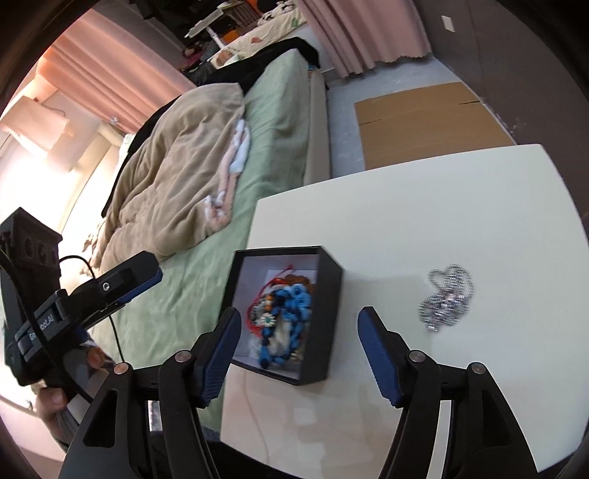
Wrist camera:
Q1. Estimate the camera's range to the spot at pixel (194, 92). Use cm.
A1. Depth: 52.5 cm.

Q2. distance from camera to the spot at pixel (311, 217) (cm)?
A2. The spot at pixel (311, 217) sits about 28.4 cm away.

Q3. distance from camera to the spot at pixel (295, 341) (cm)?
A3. 18.9 cm from the camera.

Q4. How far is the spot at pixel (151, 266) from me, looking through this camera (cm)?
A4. 12.3 cm from the camera.

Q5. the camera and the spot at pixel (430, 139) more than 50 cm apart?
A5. Yes.

